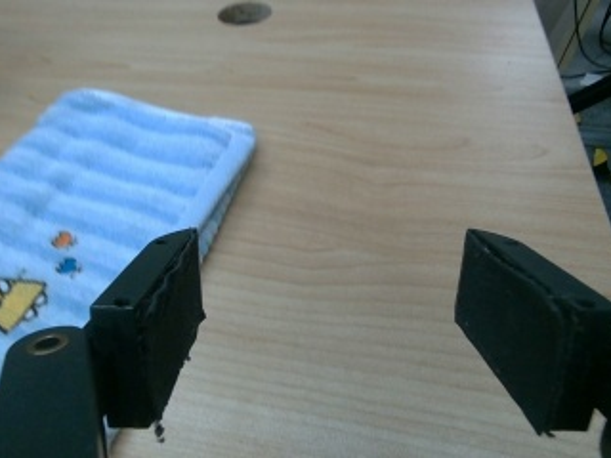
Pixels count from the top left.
**Question:** How much distance separates the camera from the towel at [71, 210]?
**Answer:** 195 millimetres

**Question:** what is distance between the towel at [71, 210] and point [463, 222]
**Answer:** 190 millimetres

**Question:** Range to point [407, 33]?
**Answer:** 335 millimetres

**Question:** does the camera sit more than 80 millimetres from point [203, 294]
Write 1 for yes and 0 for no.
**Answer:** 1

**Question:** What's the camera's distance to point [466, 222]?
**Answer:** 206 millimetres

**Question:** What's the depth to point [380, 409]?
**Answer:** 151 millimetres

